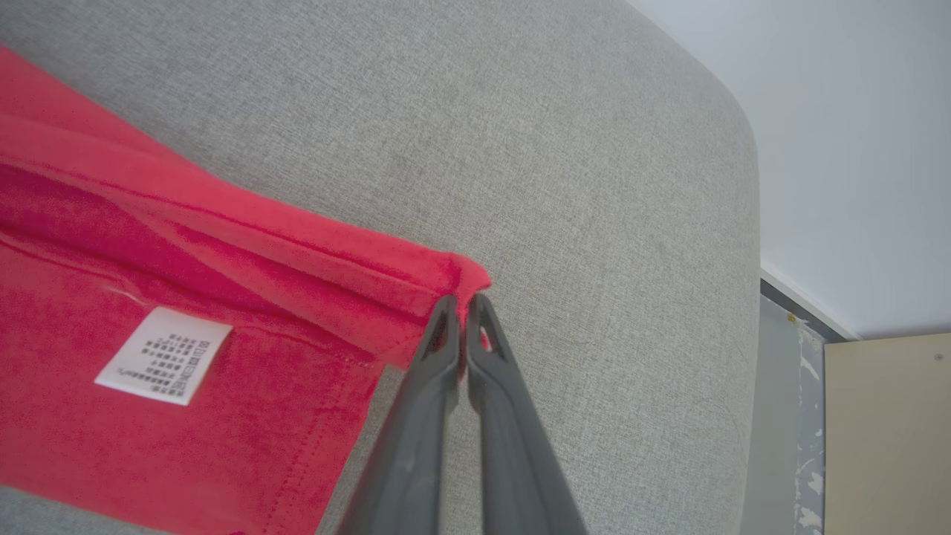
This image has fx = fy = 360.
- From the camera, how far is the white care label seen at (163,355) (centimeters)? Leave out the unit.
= 11.3
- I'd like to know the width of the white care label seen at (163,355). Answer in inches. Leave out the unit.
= 1.1
